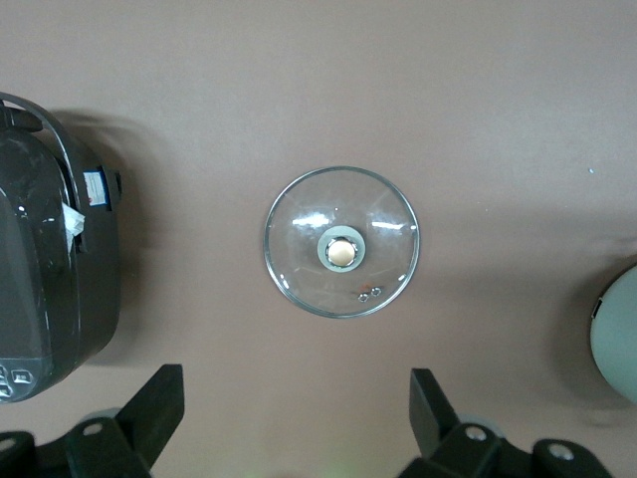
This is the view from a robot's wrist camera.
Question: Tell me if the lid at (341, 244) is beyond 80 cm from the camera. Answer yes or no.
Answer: No

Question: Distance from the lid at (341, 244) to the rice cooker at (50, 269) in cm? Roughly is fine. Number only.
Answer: 36

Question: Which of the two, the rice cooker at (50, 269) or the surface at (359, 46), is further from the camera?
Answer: surface at (359, 46)

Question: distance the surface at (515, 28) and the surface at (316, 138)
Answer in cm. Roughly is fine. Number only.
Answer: 32

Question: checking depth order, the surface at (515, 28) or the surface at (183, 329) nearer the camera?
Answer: surface at (515, 28)

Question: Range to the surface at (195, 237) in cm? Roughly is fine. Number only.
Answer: 61

